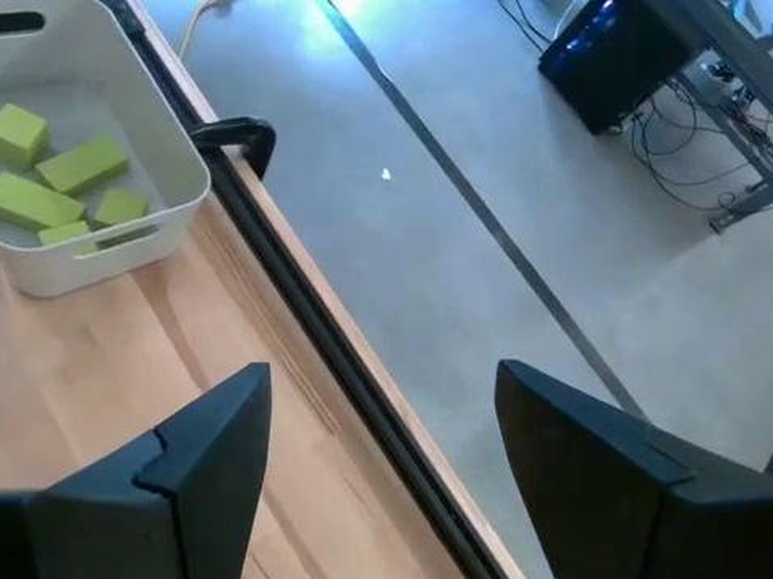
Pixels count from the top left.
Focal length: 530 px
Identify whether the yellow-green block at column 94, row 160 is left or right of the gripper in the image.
left
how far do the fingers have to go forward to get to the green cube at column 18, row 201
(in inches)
10.4
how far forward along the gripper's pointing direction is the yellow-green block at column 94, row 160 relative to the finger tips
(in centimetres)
31.5
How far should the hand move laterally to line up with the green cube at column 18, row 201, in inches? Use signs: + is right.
-9.2
